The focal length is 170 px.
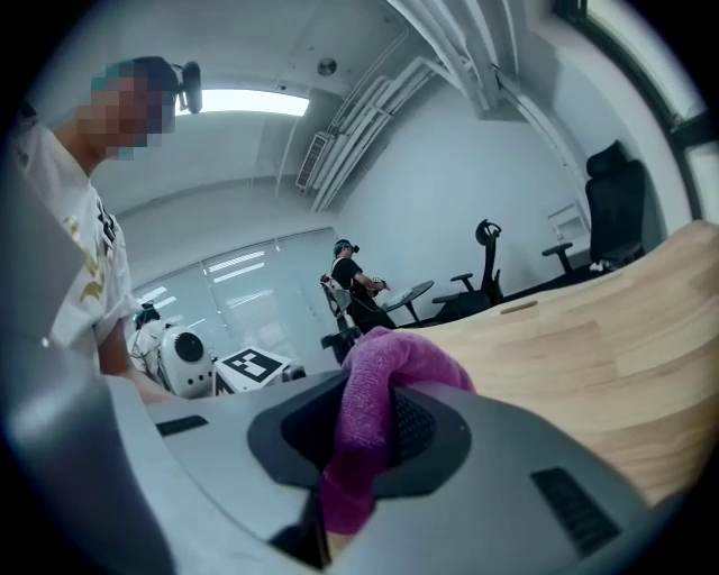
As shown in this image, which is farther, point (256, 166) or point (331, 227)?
point (331, 227)

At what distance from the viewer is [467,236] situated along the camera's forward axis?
173.4cm

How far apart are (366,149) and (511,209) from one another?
2.12 m

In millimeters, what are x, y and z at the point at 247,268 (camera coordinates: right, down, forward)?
(-1600, -280, 2077)

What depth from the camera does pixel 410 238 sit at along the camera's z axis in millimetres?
2244

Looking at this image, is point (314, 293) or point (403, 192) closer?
point (403, 192)

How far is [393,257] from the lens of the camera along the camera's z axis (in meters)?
2.54

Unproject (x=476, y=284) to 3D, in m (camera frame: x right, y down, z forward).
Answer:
(1.376, -0.055, 1.846)

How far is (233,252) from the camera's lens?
6.579ft

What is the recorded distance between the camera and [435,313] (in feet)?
7.81

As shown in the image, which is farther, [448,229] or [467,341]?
[448,229]

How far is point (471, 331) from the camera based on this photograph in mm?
461

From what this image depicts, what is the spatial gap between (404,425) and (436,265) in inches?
90.17

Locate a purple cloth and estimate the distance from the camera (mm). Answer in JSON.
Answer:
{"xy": [370, 422], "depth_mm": 71}

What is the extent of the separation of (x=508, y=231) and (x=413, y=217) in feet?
3.76

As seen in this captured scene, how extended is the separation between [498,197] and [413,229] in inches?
42.80

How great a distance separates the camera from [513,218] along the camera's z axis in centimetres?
132.6

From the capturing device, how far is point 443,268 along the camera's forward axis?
208.0 cm
